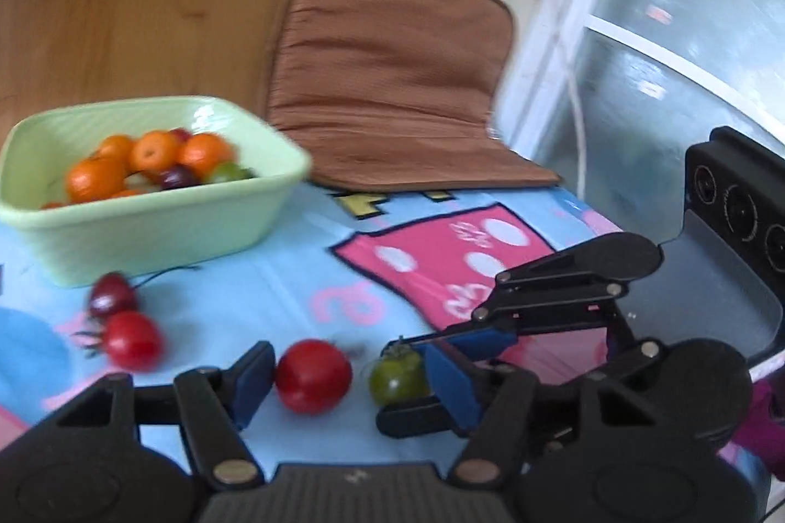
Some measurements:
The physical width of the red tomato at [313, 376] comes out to 27 millimeters.
